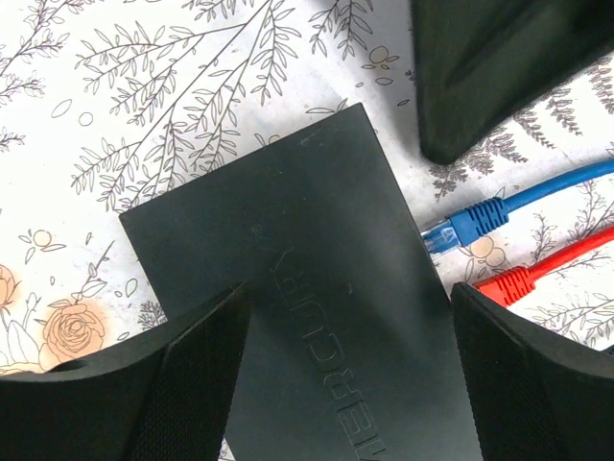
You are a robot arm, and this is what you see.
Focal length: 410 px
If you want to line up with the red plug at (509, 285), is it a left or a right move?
right
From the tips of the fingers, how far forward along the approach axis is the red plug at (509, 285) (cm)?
1.0
